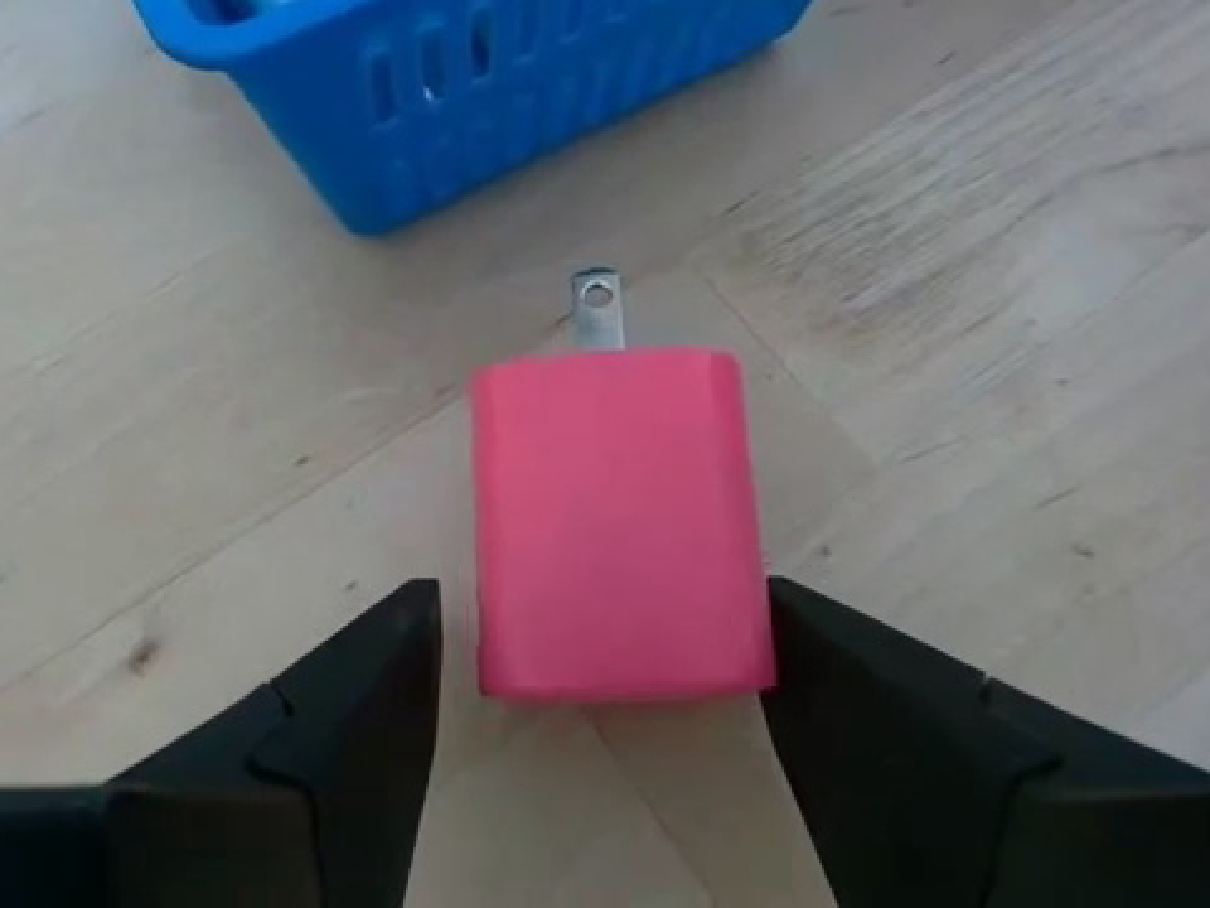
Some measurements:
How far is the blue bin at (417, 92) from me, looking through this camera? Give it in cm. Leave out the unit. 10.8
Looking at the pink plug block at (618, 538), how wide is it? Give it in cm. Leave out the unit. 3.0
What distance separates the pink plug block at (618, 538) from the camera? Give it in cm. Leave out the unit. 8.7
